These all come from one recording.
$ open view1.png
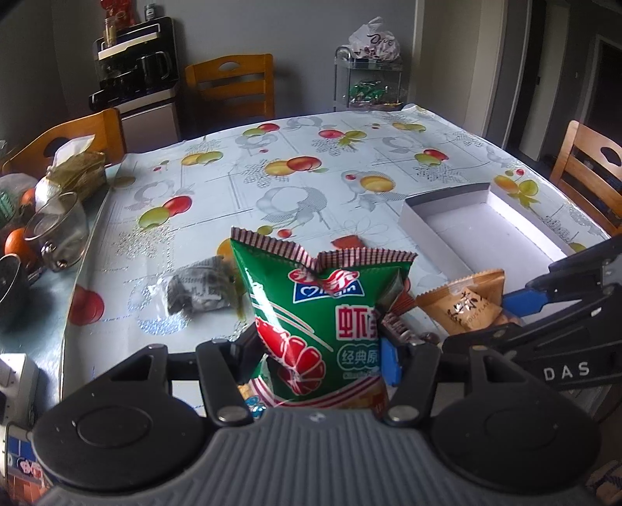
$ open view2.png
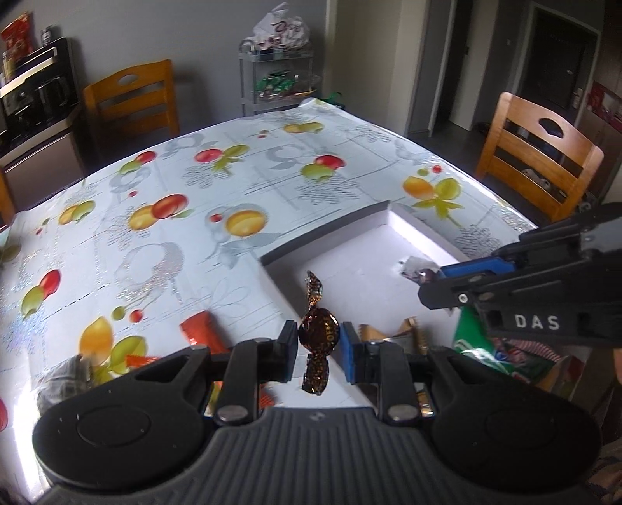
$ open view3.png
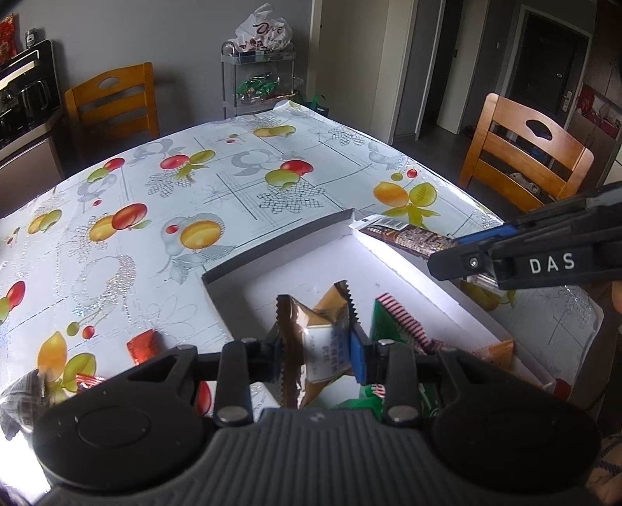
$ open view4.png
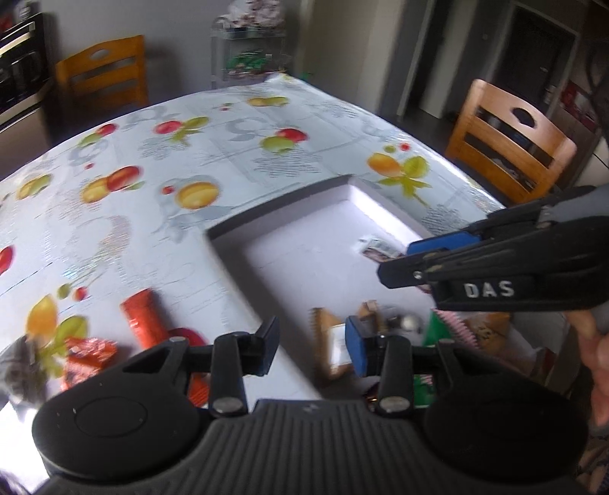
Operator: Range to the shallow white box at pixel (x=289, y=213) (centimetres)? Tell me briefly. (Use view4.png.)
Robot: 30.8 centimetres.
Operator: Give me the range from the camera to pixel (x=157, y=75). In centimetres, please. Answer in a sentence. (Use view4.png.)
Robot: Pixel (x=157, y=75) sits about 104.9 centimetres away.
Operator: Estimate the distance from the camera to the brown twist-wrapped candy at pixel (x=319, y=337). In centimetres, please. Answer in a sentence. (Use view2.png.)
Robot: Its depth is about 15.1 centimetres.
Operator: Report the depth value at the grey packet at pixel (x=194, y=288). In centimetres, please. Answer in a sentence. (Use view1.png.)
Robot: I'd estimate 26.6 centimetres.
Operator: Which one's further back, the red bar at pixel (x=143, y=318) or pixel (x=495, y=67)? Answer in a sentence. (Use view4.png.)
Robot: Pixel (x=495, y=67) is the more distant one.
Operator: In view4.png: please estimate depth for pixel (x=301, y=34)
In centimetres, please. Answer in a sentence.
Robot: The camera is 134.4 centimetres from pixel (x=301, y=34).
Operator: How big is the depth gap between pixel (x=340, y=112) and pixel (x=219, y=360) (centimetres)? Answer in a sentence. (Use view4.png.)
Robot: Pixel (x=340, y=112) is 43.6 centimetres farther back.
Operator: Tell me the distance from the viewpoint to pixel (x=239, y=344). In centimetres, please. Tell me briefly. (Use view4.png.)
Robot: Approximately 9.9 centimetres.
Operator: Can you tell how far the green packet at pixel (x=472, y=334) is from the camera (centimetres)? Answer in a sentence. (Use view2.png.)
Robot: The camera is 19.6 centimetres from the green packet at pixel (x=472, y=334).
